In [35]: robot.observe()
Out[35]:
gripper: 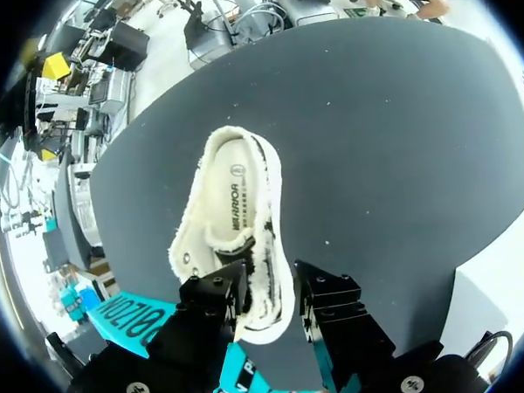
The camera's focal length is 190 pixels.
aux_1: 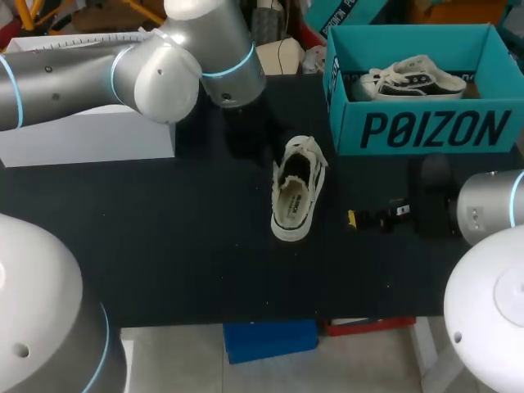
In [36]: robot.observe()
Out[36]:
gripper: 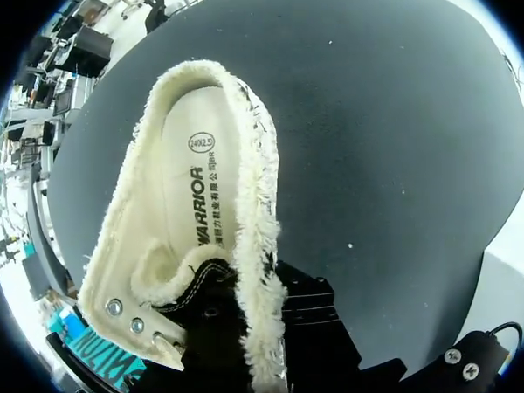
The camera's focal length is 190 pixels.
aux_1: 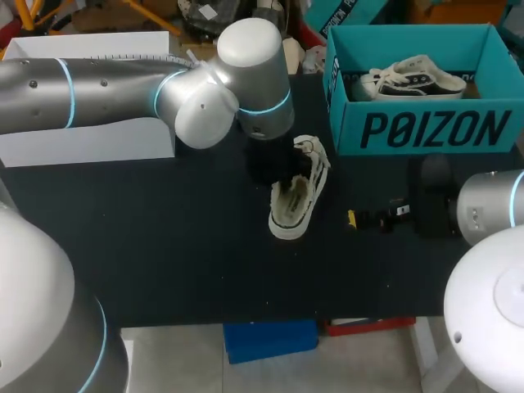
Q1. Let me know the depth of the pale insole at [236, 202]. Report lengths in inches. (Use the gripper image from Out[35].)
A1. 7.3 in

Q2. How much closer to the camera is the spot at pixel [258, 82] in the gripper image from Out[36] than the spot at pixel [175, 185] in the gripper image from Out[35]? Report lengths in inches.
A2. 5.5 in

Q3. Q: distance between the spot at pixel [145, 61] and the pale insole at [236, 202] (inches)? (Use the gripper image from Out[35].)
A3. 83.0 in

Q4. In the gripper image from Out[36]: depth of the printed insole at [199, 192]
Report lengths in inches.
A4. 4.0 in

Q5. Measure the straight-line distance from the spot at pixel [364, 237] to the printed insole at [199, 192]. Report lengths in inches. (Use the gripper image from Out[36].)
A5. 4.5 in

